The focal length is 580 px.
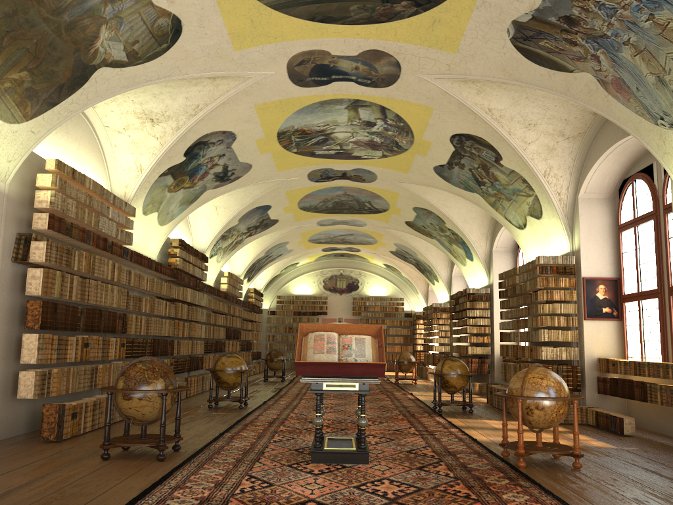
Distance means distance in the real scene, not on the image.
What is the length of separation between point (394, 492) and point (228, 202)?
15800 millimetres

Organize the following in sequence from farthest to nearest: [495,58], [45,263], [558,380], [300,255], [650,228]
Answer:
[300,255] > [650,228] > [495,58] > [45,263] > [558,380]

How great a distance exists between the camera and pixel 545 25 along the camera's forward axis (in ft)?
30.6

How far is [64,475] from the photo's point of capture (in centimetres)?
725

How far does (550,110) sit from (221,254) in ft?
49.8

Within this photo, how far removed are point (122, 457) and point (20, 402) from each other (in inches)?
123

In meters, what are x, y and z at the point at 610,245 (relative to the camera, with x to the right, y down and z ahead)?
(6.45, -0.44, 13.73)

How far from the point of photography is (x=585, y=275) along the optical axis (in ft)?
44.8

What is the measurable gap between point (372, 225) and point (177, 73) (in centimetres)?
1746

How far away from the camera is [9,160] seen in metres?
9.43

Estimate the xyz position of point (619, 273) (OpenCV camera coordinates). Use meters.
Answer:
(6.63, 0.21, 13.65)

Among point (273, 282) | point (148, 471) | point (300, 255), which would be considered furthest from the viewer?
point (273, 282)

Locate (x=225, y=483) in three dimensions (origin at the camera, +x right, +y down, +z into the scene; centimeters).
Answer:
(-130, 257, 684)

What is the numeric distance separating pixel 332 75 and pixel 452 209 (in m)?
9.53

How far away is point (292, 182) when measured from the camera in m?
20.5

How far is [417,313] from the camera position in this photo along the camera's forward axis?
37.0 meters

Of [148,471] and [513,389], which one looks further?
[513,389]

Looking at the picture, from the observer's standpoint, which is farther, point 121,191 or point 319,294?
point 319,294

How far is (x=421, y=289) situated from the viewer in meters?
37.4

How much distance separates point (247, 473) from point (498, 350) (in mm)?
15485

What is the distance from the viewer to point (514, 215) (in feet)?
54.5

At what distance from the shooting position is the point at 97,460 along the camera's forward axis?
8.16 m

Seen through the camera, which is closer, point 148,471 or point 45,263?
point 148,471
